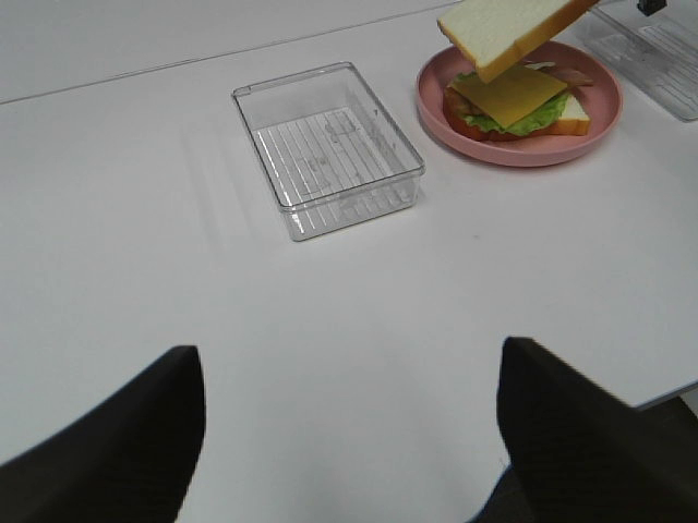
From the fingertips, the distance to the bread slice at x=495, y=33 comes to 45 centimetres.
